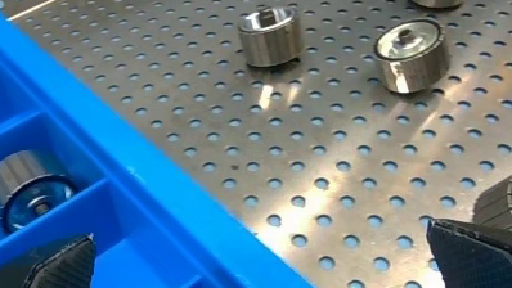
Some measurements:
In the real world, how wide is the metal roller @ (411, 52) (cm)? 3.5 cm
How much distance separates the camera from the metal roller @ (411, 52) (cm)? 27.9 cm
